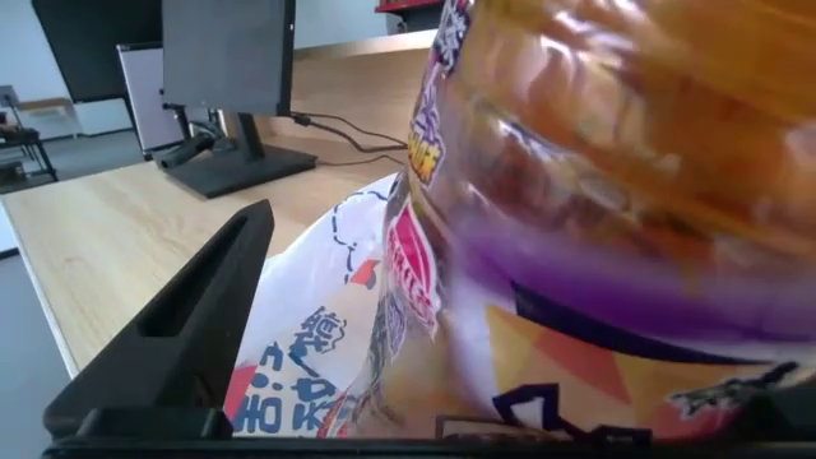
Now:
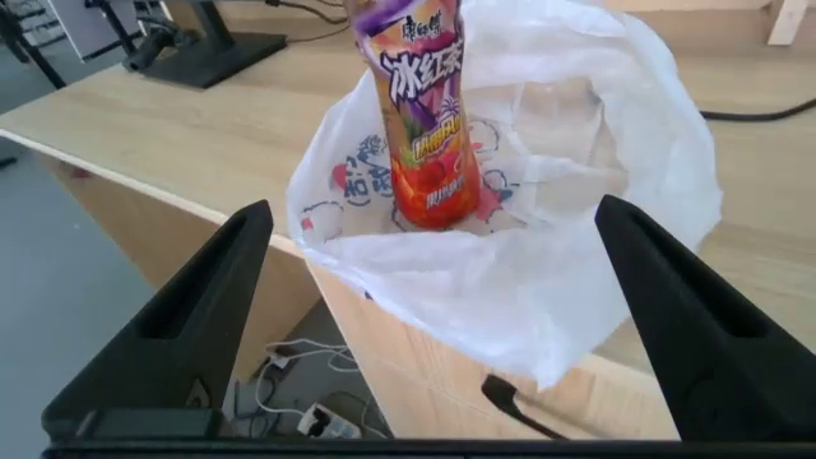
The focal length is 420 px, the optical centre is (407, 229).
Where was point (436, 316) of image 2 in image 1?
out of view
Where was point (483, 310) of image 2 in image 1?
out of view
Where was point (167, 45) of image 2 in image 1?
[207, 149]
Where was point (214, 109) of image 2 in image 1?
[200, 223]
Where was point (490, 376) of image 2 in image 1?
out of view
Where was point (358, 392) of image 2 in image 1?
out of view
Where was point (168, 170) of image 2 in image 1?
[90, 294]
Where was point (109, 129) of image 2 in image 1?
[87, 225]
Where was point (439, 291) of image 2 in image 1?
out of view
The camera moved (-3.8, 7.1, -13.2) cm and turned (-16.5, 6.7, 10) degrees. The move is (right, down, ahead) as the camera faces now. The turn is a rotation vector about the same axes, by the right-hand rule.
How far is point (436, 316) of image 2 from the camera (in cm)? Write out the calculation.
Match in image 1: out of view, so can't triangulate
Depth ≈ 19.2 cm
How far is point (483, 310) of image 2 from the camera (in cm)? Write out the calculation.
Match in image 1: out of view, so can't triangulate
Depth ≈ 17.7 cm
